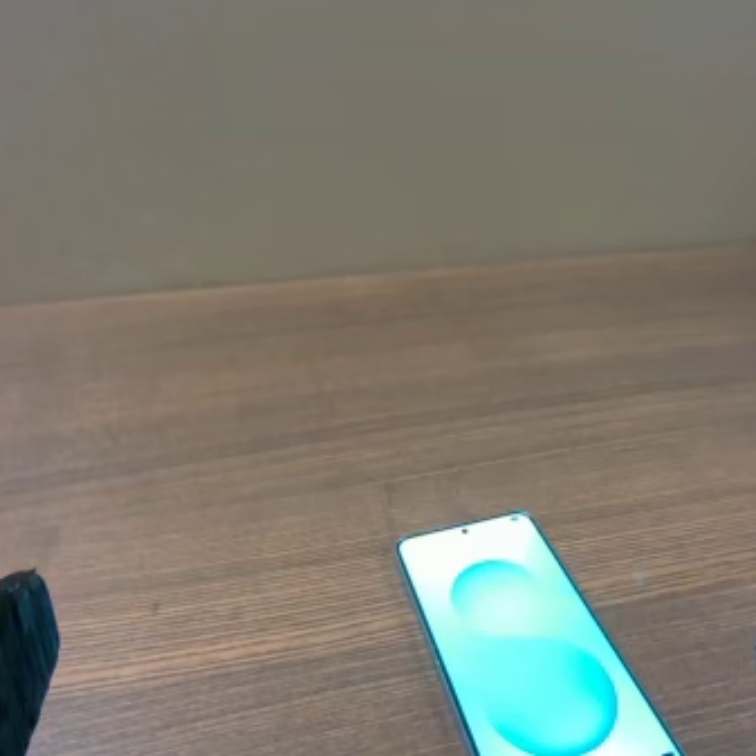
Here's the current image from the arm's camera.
Taken left-right from the claw, the phone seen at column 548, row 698 is located 1.9 inches to the right.
Seen from the camera, the phone lies at a depth of 10.6 inches.
